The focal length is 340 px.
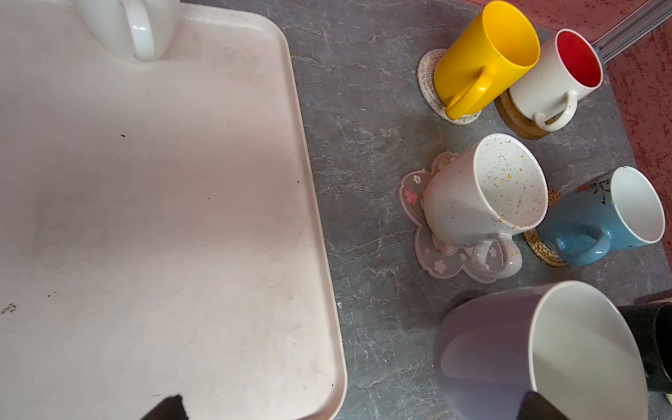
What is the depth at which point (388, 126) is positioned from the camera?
0.404 meters

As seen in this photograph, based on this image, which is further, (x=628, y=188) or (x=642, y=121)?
(x=642, y=121)

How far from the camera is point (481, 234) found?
31.3 cm

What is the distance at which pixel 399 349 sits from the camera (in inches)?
12.77

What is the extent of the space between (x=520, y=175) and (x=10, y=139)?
1.451ft

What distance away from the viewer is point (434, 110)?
1.434 ft

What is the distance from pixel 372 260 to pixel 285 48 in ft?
0.756

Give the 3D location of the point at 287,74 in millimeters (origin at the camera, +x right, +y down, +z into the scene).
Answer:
(-51, -134, 369)

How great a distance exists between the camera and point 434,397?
321 mm

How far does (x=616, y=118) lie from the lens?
584 mm

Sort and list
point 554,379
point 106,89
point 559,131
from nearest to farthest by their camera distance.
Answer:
point 554,379 → point 106,89 → point 559,131

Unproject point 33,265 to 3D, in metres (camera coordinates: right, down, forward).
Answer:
(-0.215, 0.038, 0.251)

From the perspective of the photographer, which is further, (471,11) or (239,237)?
(471,11)

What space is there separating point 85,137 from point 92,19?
8.4cm

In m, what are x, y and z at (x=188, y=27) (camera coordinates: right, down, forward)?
(-0.146, -0.170, 0.351)

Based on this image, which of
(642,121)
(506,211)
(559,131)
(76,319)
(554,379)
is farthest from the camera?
(642,121)

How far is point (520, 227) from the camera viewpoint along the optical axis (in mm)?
293

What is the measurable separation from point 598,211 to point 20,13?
56.4 centimetres

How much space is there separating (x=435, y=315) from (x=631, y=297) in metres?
0.335

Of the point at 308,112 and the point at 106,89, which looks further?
the point at 308,112

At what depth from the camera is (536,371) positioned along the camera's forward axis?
0.744 feet

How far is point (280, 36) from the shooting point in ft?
1.229
